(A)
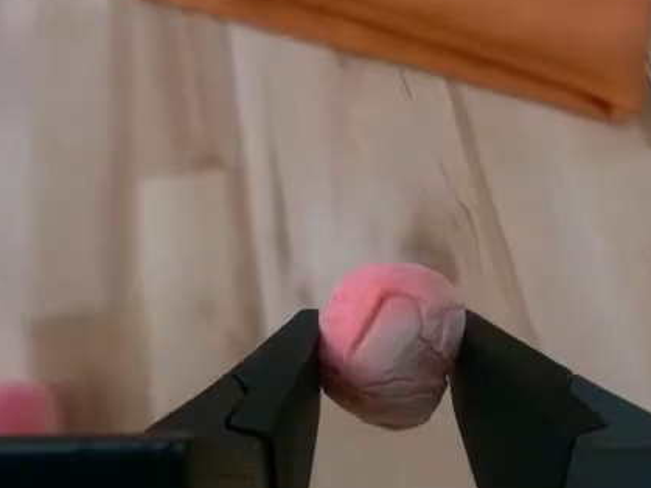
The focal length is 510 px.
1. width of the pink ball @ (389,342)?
2.6 centimetres
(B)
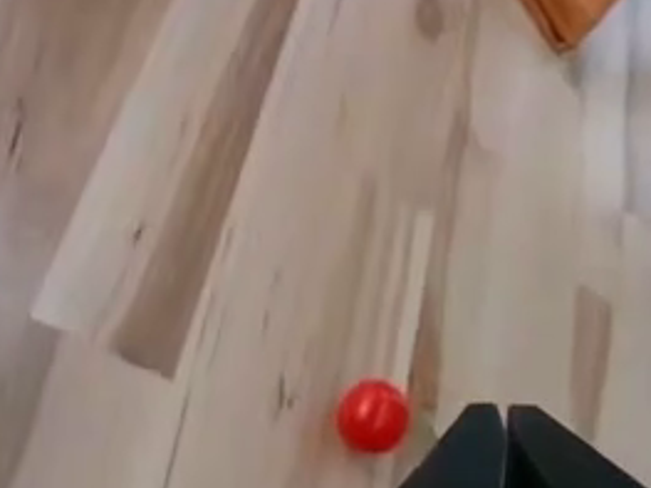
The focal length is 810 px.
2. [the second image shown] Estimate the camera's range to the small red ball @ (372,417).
27.0 centimetres
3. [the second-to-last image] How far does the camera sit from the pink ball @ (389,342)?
8.8 centimetres
